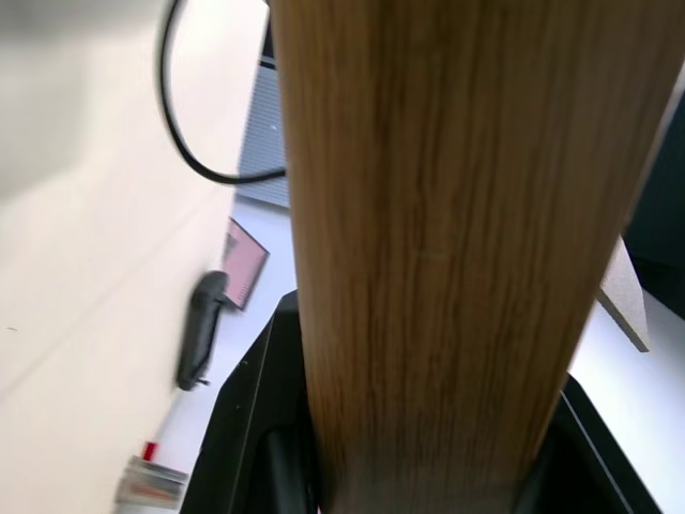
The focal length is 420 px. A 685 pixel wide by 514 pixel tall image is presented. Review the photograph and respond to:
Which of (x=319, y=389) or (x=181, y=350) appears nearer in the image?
(x=319, y=389)

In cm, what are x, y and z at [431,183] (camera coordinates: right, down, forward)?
(1.0, -0.7, 4.3)

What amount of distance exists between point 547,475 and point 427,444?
2.0 cm

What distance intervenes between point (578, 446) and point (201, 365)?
2.165 feet

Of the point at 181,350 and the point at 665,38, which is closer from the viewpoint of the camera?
the point at 665,38

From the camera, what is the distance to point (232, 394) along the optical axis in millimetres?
63

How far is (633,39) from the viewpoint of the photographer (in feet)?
0.123

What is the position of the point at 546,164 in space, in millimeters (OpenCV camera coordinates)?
(21, -9, 42)

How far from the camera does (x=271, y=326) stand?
7.7 centimetres

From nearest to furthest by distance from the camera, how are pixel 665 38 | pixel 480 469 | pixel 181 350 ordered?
pixel 665 38 < pixel 480 469 < pixel 181 350

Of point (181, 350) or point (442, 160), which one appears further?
point (181, 350)

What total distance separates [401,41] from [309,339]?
0.036 metres

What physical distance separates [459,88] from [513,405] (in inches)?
1.58

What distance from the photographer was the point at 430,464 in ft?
0.192

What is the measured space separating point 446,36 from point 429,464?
5.3 centimetres

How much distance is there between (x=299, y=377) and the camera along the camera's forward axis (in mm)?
62

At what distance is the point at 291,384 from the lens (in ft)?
0.202

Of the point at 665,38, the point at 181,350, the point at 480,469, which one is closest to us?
the point at 665,38

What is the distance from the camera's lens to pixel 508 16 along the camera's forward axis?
3.7 cm

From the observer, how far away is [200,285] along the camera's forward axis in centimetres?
61.4

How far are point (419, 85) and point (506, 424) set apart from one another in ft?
0.147

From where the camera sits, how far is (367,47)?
0.038 metres

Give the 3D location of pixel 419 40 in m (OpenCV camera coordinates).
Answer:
(0.007, -0.019, 0.037)
